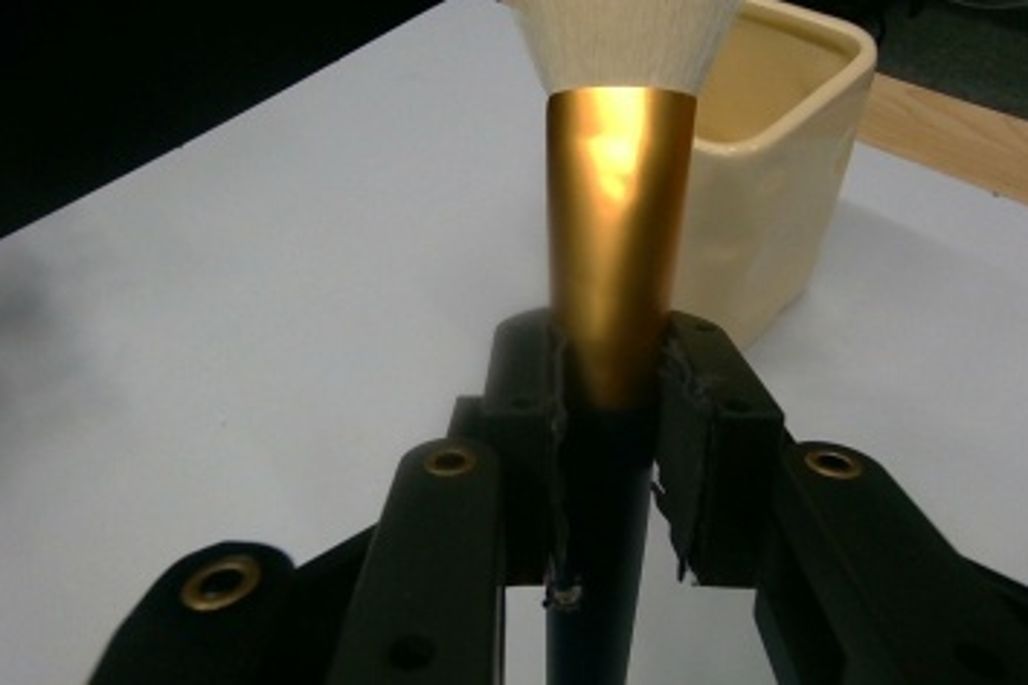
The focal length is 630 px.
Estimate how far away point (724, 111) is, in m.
0.256
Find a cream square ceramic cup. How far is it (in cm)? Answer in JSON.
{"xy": [750, 248], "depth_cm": 20.1}
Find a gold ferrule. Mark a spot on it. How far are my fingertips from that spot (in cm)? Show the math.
Where the fingertips would meet: at (592, 373), depth: about 11.2 cm
Gold ferrule: at (617, 126), depth: about 8.1 cm
Forward = object depth - fingertip depth = 8.1 - 11.2 = -3.1 cm
Right of the fingertips: about 0.1 cm
Down from the fingertips: about -3.3 cm
Total distance = sqrt(forward^2 + right^2 + down^2) = sqrt((-3.1)^2 + 0.1^2 + (-3.3)^2) = 4.5 cm
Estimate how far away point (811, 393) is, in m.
0.246
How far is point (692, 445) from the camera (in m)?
0.079
